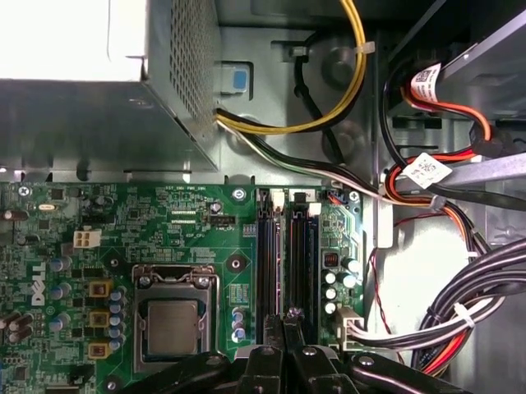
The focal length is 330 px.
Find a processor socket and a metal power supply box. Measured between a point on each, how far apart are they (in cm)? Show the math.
Processor socket: pixel (173, 324), depth ≈ 19.6 cm
Metal power supply box: pixel (99, 114), depth ≈ 8.5 cm
Difference in the image plane ≈ 9.8 cm
Depth difference = 19.6 - 8.5 = 11.1 cm
Total distance = √(difference in the image plane² + depth difference²) = √(9.8² + 11.1²) = 14.8 cm
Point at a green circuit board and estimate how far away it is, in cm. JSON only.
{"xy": [205, 245], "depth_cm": 20.3}
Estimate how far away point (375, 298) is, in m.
0.217
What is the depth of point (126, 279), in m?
0.200
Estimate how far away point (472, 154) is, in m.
0.144
